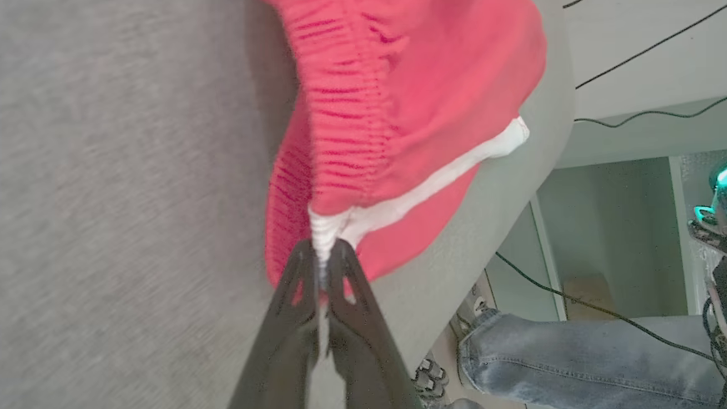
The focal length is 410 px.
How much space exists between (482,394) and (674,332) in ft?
1.33

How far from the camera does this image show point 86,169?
4.29 inches

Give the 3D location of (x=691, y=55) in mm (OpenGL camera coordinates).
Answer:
(614, 280, -809)

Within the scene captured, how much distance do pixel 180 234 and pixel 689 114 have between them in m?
0.97

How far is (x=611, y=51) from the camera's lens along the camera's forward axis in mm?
882

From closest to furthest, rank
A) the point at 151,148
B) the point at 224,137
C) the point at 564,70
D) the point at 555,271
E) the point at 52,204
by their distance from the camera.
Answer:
1. the point at 52,204
2. the point at 151,148
3. the point at 224,137
4. the point at 564,70
5. the point at 555,271

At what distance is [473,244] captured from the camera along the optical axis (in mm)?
319

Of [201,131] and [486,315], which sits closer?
[201,131]

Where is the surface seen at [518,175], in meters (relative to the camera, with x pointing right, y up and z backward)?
(0.148, 0.028, -0.409)

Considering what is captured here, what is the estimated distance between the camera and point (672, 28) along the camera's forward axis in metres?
0.82

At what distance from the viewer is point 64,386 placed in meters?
0.10

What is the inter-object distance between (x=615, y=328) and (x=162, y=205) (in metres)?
0.84

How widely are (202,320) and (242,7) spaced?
117 mm

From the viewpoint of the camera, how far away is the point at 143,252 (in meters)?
0.12

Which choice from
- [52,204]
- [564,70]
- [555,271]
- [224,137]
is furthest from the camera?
[555,271]

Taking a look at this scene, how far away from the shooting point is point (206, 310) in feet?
0.45

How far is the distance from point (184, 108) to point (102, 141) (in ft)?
0.10

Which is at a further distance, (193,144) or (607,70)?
(607,70)

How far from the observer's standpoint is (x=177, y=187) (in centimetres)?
13.0

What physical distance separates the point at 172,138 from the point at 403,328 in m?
0.17

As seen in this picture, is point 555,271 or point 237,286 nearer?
point 237,286

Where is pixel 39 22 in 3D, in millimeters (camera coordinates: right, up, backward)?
(-88, 50, -102)

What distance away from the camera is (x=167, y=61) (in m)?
0.13
